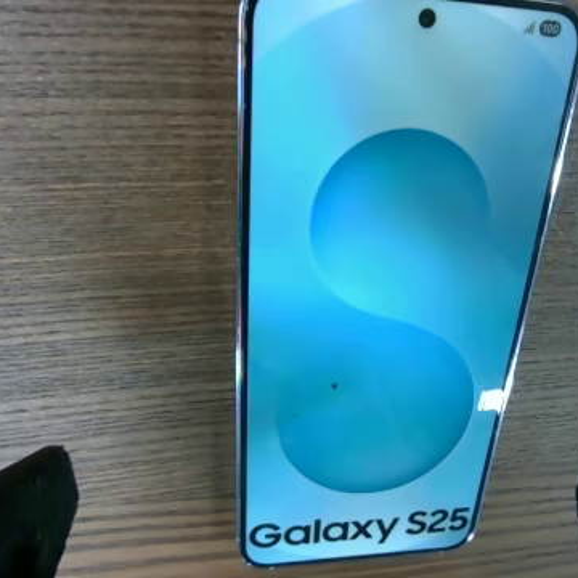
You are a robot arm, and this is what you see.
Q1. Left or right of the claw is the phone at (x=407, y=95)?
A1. I'd say right.

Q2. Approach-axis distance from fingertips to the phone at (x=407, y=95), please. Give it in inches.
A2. 1.5 inches or so.

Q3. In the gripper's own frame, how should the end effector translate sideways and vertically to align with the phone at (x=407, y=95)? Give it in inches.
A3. Go 0.6 inches right and 2.4 inches up.

